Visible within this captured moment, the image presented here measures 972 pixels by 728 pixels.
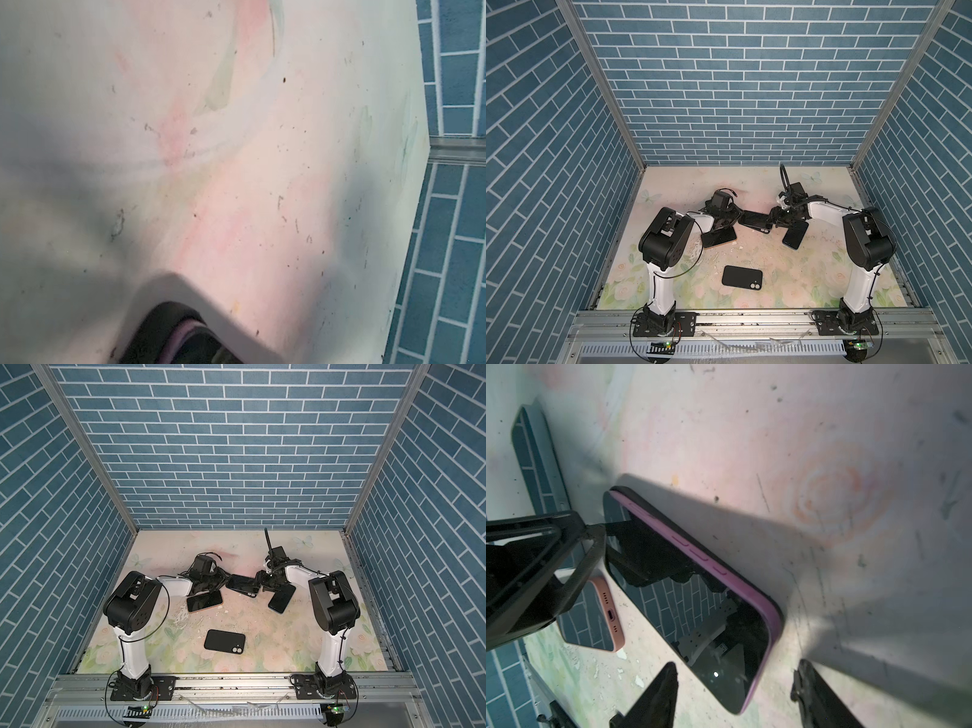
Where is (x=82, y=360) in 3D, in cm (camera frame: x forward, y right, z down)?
(8.7, -4.3, 4.5)

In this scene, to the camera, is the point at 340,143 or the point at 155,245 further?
the point at 340,143

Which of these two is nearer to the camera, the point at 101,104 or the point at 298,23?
the point at 101,104

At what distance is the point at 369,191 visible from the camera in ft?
1.171

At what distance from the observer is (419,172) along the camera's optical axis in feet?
2.022

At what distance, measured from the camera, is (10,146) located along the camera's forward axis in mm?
65

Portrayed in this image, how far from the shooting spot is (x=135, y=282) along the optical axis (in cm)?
10.3

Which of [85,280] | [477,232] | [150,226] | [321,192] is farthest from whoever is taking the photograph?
[477,232]

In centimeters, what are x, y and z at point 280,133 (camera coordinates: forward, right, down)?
(18.2, 1.5, -2.0)

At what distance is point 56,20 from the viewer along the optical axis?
0.073 metres

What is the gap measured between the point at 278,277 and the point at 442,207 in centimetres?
59.6

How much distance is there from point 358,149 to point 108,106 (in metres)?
0.247

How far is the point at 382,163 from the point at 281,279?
214mm

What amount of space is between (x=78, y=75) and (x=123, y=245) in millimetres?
44

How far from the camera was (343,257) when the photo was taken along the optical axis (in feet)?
1.029

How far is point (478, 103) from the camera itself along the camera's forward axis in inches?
24.12

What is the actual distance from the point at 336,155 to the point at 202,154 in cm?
15.0

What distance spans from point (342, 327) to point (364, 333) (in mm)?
114

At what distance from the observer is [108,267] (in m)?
0.092

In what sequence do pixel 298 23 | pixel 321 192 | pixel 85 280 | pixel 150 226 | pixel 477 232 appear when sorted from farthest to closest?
pixel 477 232
pixel 321 192
pixel 298 23
pixel 150 226
pixel 85 280

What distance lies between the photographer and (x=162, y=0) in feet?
0.333

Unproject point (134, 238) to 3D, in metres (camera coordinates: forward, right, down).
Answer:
(0.100, -0.032, 0.016)

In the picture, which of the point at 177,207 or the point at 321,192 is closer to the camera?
the point at 177,207
